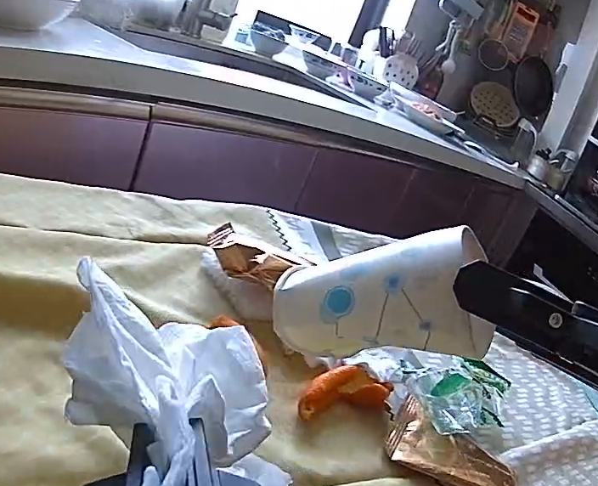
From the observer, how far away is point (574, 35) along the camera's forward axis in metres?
1.947

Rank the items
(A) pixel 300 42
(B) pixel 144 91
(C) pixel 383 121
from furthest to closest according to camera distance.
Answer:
(A) pixel 300 42, (C) pixel 383 121, (B) pixel 144 91

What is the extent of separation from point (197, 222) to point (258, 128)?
38.9 cm

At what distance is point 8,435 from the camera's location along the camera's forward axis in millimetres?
193

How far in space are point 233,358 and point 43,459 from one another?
11.8 cm

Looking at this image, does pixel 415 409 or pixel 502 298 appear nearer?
pixel 502 298

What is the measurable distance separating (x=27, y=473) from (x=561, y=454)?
419 mm

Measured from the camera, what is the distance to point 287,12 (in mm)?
1562

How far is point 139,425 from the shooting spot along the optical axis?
4.06 inches

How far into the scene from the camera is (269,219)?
51.6 cm

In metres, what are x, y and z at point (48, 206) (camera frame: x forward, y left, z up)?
(0.379, 0.194, 0.032)

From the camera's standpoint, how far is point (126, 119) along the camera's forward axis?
649mm

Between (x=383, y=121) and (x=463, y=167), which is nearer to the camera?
(x=383, y=121)

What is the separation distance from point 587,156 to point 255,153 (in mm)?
1595

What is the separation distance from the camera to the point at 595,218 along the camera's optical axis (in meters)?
1.571

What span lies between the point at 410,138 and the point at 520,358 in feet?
2.148

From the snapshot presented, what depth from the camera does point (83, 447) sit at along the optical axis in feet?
0.669

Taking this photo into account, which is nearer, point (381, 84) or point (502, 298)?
point (502, 298)

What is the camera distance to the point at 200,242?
429mm

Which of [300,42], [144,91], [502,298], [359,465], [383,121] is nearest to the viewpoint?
[502,298]

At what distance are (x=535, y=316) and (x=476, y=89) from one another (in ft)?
6.904

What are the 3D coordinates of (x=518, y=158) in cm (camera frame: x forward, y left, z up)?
(193.3, -88.1, 34.3)

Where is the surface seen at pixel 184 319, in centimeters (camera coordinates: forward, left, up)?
(32.6, 7.2, -4.9)
